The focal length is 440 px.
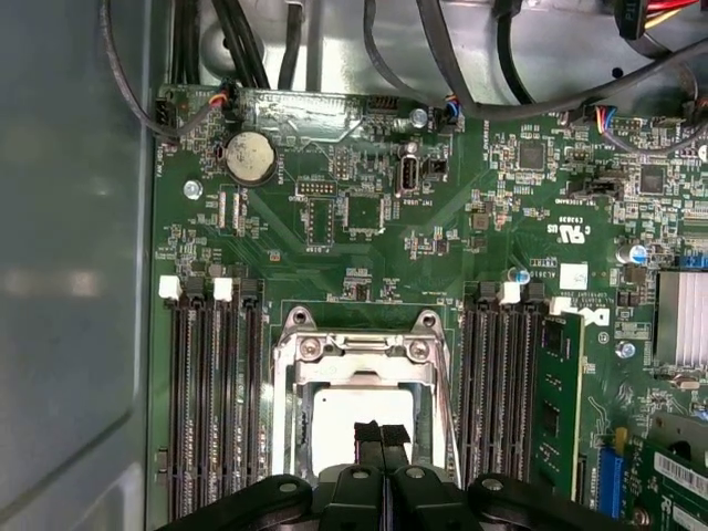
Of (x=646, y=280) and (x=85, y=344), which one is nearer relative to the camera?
(x=85, y=344)

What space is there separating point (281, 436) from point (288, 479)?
0.278 feet

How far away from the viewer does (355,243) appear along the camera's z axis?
18.9 cm

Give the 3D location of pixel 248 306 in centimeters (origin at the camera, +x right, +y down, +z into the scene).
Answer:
(-4.3, 1.4, 17.6)

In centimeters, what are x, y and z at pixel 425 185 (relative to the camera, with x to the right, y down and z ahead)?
(3.1, -3.8, 19.1)

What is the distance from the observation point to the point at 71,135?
0.127 metres

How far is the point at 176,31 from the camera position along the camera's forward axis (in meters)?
0.194

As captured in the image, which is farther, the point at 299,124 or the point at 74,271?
the point at 299,124

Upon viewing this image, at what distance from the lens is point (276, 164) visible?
0.184 meters

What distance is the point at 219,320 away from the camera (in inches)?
7.16

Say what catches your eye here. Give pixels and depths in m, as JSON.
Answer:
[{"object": "cpu cover", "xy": [360, 356], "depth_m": 0.183}]

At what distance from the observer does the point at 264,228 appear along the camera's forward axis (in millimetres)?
186

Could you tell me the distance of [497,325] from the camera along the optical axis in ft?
0.624

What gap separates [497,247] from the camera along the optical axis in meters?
0.194

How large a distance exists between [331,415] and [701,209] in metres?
0.194

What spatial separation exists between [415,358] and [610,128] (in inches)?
5.39

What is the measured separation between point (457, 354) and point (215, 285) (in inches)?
4.19
